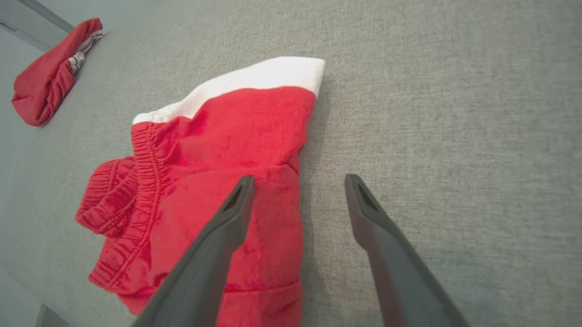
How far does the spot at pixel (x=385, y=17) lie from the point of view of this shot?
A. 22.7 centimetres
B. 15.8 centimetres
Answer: B
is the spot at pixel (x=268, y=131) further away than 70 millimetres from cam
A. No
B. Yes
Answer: B
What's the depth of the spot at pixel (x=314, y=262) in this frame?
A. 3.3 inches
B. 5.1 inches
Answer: B
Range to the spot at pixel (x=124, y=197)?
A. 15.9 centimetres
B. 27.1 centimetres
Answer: A
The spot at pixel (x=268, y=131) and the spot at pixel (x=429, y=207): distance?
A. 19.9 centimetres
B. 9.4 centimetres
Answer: B
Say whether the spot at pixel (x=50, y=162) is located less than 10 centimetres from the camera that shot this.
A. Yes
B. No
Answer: B
